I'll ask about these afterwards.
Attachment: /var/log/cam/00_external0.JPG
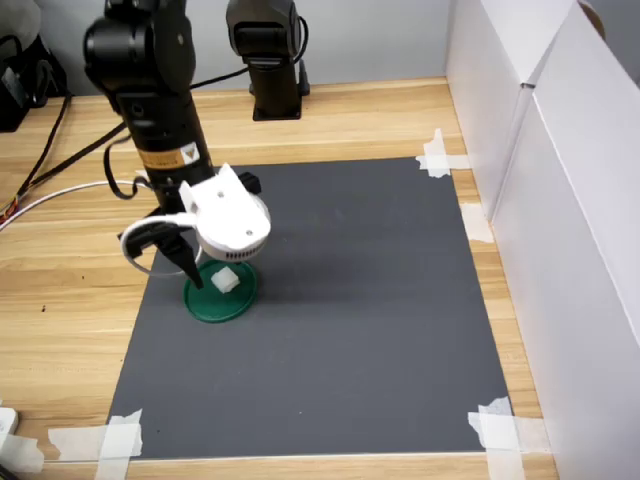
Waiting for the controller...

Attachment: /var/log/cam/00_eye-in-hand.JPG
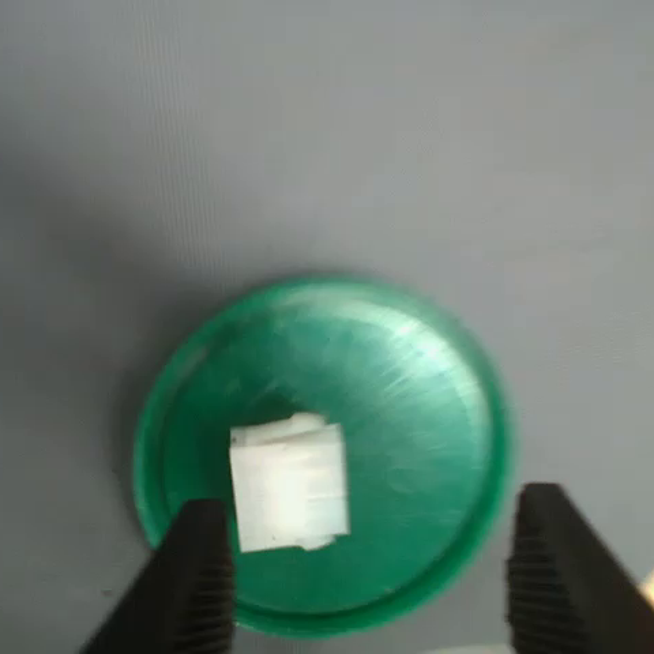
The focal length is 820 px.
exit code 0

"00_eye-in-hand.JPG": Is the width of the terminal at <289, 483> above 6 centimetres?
no
